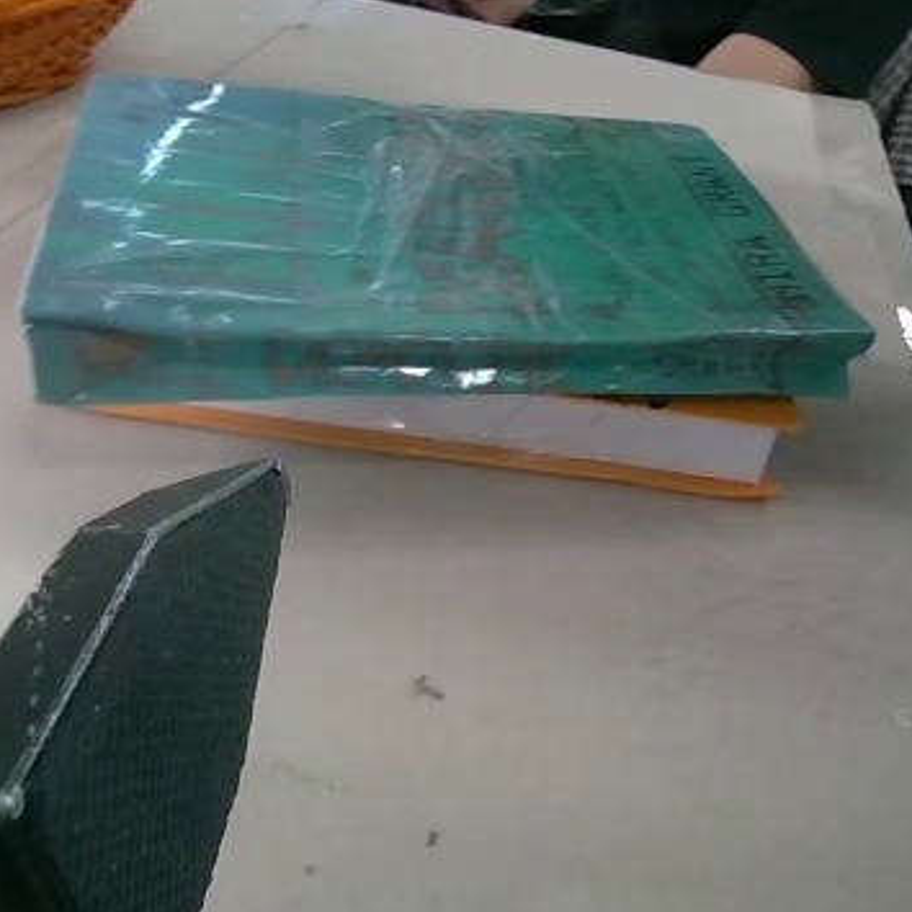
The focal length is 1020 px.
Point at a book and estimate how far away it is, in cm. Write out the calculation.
Position in the image: (248, 246)
Endpoints: (42, 240), (794, 240)
Apparent size = 794 - 42 = 752 px
Real size ≈ 22.5 cm
Depth = focal length * real size / apparent size = 1020 * 22.5 / 752 = 30.5 cm
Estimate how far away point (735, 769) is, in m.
0.211
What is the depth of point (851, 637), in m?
0.250
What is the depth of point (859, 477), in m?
0.306
